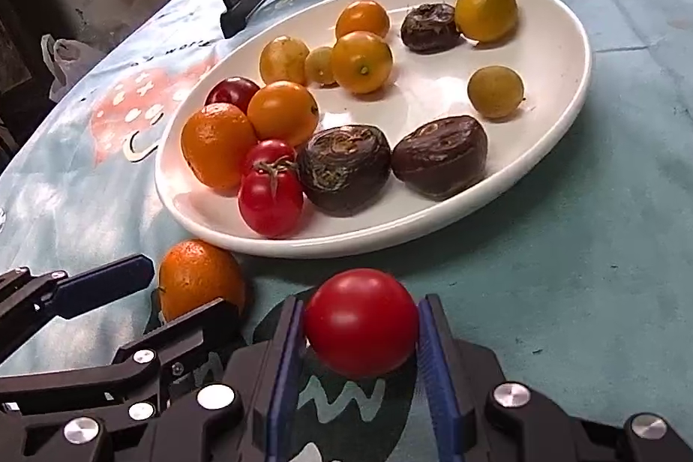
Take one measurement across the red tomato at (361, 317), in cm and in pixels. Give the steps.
True size ≈ 3.0 cm
Edges: (361, 268), (361, 379)
Size in the image = 379 − 268 = 111 px
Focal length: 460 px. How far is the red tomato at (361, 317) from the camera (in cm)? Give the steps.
Distance from the camera = focal length × true size ÷ size in the image = 460 × 3.0 ÷ 111 = 12.4 cm
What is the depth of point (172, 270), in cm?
18.1
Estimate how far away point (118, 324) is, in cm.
22.2
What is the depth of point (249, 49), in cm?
33.7
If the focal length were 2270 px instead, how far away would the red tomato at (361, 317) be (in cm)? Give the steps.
Distance from the camera = focal length × true size ÷ size in the image = 2270 × 3.0 ÷ 111 = 61.4 cm
